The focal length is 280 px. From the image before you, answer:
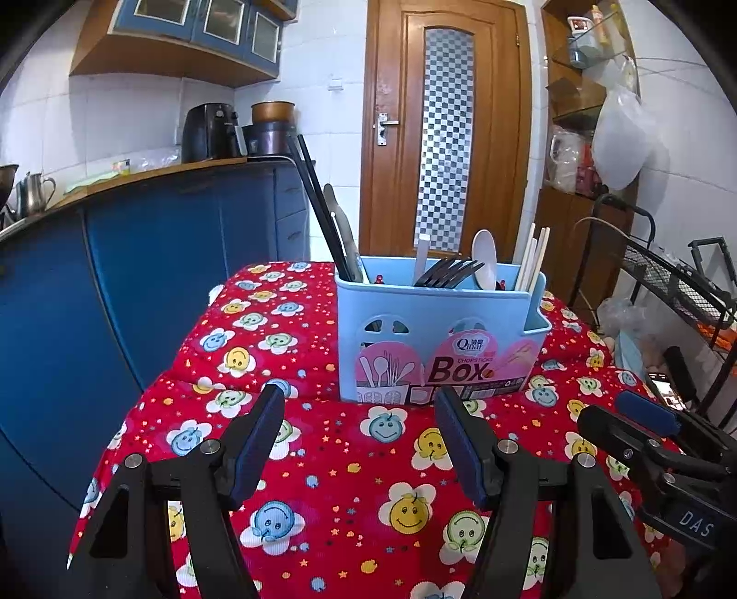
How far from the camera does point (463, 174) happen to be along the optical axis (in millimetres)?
1257

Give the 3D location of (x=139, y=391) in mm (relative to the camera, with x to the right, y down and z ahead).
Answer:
(-571, 193, 544)

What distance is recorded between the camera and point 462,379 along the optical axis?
0.738 feet

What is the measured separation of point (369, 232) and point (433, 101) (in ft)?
2.644

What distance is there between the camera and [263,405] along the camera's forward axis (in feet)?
0.314

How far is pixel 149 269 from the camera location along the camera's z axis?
1.788 ft

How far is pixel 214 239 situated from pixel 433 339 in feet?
2.684

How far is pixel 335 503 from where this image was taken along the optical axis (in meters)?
0.153

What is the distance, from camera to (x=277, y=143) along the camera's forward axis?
1.136m

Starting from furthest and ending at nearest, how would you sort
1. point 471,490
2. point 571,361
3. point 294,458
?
1. point 571,361
2. point 294,458
3. point 471,490

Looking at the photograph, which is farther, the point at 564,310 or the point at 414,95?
the point at 414,95

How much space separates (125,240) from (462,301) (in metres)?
0.664

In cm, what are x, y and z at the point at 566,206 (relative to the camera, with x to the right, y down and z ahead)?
(79.5, -42.6, 84.1)

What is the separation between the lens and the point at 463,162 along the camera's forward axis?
1.224m

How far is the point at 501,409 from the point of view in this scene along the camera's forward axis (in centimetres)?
22.3

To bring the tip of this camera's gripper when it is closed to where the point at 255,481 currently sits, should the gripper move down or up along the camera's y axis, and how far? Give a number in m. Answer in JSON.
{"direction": "down", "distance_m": 0.017}

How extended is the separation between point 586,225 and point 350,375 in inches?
38.40

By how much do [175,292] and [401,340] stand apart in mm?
703

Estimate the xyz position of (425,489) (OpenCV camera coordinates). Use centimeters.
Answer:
(4.3, 11.7, 16.3)

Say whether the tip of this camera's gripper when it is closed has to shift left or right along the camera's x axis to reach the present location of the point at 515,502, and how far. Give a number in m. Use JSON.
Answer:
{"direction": "right", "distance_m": 0.037}

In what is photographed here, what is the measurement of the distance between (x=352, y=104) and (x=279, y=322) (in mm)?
1382

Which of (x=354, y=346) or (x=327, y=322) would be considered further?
(x=327, y=322)

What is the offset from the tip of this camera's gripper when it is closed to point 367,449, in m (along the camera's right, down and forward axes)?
(0.004, 0.063, 0.062)

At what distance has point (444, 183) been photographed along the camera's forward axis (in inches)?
51.20

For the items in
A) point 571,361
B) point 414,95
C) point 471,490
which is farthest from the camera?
point 414,95

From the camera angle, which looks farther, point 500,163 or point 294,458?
point 500,163

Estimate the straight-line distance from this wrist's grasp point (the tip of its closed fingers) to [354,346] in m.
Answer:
0.080
